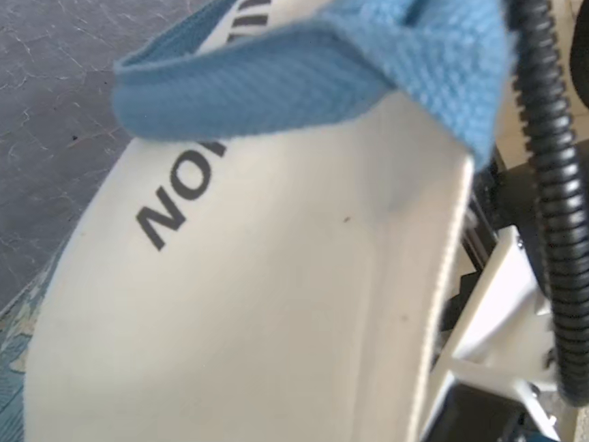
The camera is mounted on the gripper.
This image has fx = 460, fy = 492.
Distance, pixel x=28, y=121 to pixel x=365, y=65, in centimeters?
35.8 centimeters.
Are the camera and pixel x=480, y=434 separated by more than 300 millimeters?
No.
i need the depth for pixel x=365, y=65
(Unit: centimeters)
6.6 centimeters.
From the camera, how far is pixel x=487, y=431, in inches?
4.9 inches.
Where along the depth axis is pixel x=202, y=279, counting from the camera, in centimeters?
12.2 centimeters.
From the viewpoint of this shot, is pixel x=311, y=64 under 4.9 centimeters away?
No.
